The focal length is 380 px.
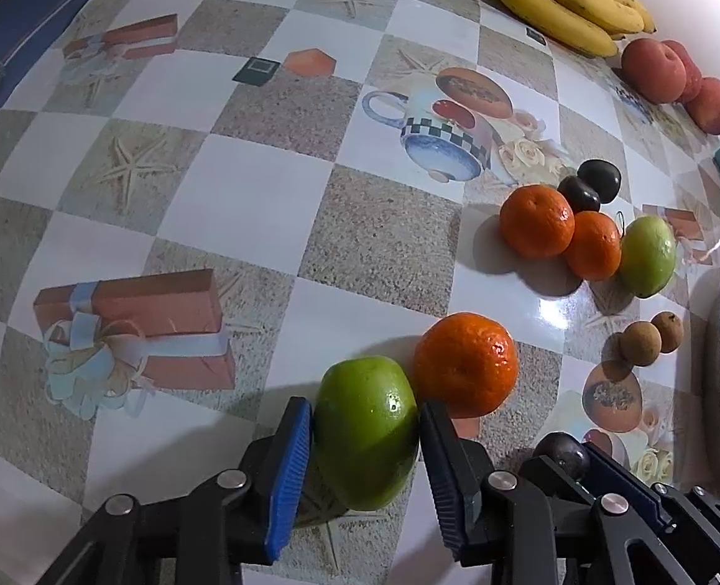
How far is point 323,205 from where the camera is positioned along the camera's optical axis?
0.548 ft

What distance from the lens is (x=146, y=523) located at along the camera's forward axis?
6.3 cm

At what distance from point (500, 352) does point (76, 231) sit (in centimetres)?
18.9

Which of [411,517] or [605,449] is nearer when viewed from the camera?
[411,517]

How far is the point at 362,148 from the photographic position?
7.10 inches

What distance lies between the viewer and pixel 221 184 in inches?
6.35

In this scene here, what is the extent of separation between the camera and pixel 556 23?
0.803ft

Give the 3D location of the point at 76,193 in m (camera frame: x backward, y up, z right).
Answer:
(-0.146, 0.051, -0.140)

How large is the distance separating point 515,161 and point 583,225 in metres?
0.059

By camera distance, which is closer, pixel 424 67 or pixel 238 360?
pixel 238 360

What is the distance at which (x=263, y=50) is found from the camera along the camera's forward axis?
0.625 feet

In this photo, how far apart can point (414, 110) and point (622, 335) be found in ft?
0.555

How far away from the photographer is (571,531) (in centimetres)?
6.1

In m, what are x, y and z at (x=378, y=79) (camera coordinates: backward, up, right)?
(-0.197, 0.124, 0.011)

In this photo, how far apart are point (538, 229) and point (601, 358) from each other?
0.081m

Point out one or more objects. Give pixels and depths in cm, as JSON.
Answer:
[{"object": "smooth green oval fruit", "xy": [366, 432], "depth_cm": 10.9}, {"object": "shiny orange mandarin", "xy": [466, 363], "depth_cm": 12.4}, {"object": "checkered printed tablecloth", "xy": [244, 193], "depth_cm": 16.2}]

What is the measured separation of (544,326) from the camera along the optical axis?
6.72 inches

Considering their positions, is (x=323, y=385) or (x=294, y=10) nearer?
(x=323, y=385)
